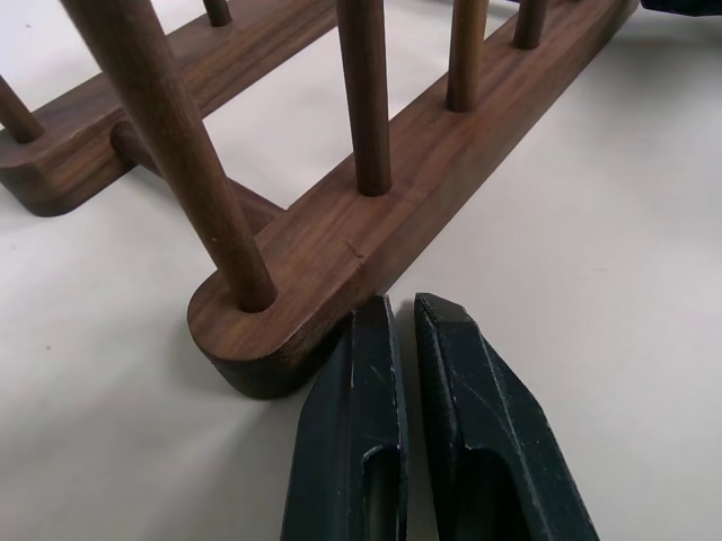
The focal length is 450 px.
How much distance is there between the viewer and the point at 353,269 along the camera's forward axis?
89 mm

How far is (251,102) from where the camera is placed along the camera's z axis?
6.52 inches

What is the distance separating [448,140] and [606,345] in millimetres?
60

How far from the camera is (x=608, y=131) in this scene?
0.135 metres

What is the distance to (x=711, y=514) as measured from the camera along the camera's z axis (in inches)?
2.98

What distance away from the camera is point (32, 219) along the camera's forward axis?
0.448ft

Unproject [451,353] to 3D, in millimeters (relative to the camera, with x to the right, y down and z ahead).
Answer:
(15, 14, 74)

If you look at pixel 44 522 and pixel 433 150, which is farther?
pixel 433 150

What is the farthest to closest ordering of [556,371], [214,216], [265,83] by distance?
[265,83]
[556,371]
[214,216]

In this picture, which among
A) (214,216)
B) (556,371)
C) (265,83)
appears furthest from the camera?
(265,83)

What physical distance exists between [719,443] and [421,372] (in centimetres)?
5.7

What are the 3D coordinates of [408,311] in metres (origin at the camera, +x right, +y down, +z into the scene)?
(0.011, 0.009, 0.105)

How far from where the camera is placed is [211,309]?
87 mm

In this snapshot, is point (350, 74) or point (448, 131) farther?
point (448, 131)

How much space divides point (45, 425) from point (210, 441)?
0.037m

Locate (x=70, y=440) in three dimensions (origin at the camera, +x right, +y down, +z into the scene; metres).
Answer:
(-0.061, 0.035, 0.092)

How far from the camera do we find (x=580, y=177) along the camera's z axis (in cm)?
12.5

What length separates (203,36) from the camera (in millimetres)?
163

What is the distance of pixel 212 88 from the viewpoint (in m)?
0.159

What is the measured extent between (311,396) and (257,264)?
25 mm

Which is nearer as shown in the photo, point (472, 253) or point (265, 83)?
point (472, 253)

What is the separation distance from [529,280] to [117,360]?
9.9 centimetres

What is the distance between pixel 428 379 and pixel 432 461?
0.014m
